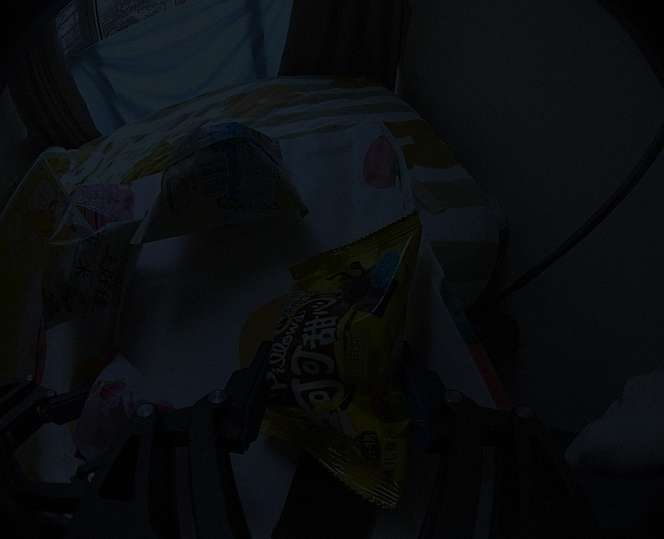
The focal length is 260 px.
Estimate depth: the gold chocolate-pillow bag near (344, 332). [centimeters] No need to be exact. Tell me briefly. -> Roughly 9 cm.
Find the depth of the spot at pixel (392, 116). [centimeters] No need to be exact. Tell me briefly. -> Roughly 62 cm.
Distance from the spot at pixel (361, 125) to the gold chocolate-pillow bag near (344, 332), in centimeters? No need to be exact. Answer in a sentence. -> It's about 25 cm.
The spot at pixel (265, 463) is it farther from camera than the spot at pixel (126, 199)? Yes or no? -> no
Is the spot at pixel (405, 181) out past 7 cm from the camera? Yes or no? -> yes
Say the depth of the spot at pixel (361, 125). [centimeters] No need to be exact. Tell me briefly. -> Depth: 25 cm.
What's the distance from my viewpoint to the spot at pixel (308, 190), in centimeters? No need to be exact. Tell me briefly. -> Looks like 22 cm.
